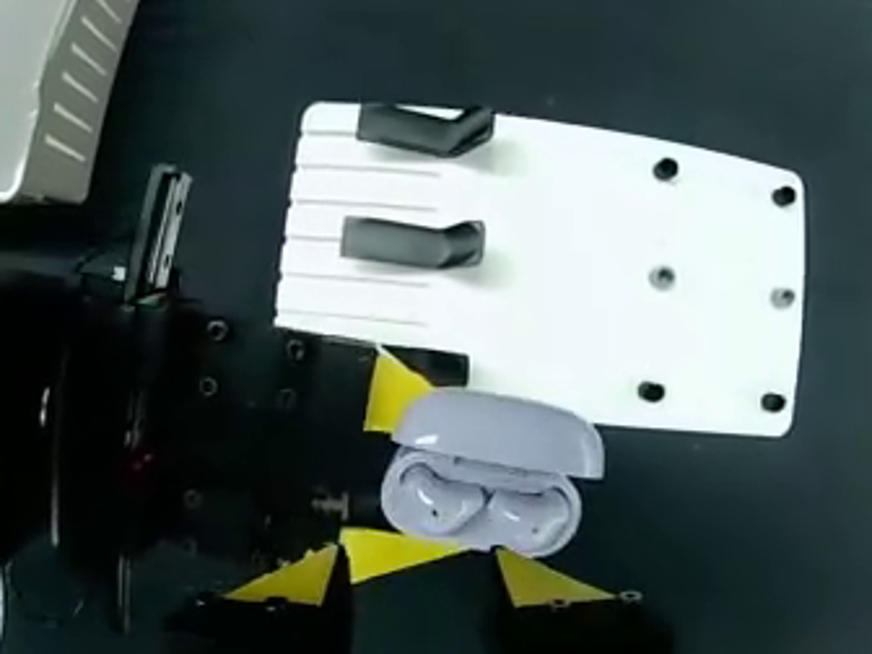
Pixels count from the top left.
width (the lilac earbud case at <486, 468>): 4.6 cm
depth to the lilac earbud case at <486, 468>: 12.8 cm
